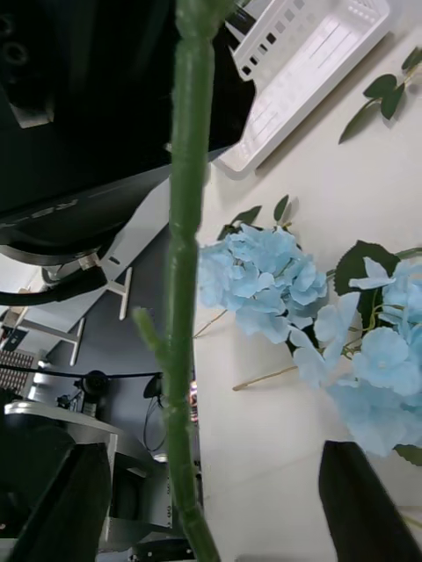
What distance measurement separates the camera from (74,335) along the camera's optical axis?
416.2 centimetres

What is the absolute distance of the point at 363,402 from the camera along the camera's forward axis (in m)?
0.254

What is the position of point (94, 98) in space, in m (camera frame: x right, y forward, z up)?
(-0.031, 0.094, 0.050)

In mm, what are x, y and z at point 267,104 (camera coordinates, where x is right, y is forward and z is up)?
(134, 755, 392)

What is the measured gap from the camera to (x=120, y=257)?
134.50 inches

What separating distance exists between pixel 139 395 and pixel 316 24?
2217 mm

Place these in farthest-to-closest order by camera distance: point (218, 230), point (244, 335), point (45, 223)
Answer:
1. point (218, 230)
2. point (244, 335)
3. point (45, 223)

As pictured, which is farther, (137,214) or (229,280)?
(137,214)

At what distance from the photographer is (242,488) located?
0.416 metres

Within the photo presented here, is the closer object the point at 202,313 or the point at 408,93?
the point at 408,93

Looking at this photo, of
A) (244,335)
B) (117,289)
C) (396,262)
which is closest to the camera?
(396,262)

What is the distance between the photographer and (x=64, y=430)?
0.478 m

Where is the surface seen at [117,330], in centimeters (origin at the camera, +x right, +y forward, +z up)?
(-82.1, 318.2, -44.7)

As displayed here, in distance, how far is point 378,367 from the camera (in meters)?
0.245

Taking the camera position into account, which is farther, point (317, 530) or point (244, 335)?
point (244, 335)

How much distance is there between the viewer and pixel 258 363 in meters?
0.480

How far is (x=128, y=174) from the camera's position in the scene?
107 mm

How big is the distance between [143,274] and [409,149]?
290.5 cm

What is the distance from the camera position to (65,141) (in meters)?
0.102

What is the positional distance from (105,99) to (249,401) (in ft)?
1.428

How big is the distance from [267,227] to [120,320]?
2790 mm

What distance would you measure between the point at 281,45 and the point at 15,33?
805mm

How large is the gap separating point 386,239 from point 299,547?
33.7cm
